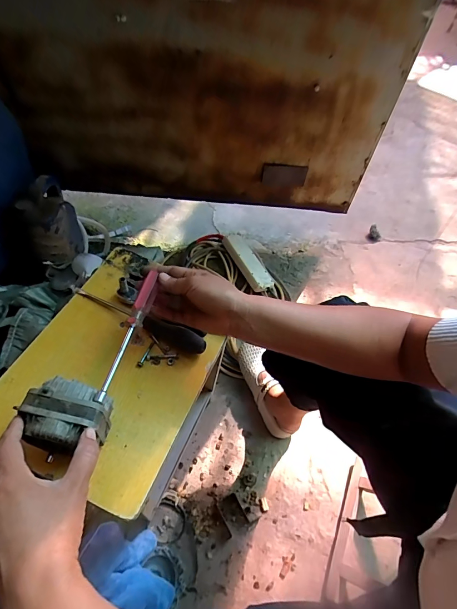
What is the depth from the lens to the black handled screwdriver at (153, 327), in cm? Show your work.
Edges: (74, 293), (205, 343)
Physical span across the view ~ 20.6 cm
Apparent span = sqrt((205 - 74)**2 + (343 - 293)**2) = 140 px
Focal length ~ 350 px
Depth = focal length * physical span / apparent span = 350 * 20.6 / 140 = 51.5 cm
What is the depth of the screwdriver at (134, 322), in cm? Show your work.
Edges: (157, 271), (100, 402)
Physical span across the view ~ 17.0 cm
Apparent span = sqrt((157 - 100)**2 + (402 - 271)**2) = 143 px
Depth = focal length * physical span / apparent span = 350 * 17.0 / 143 = 41.6 cm
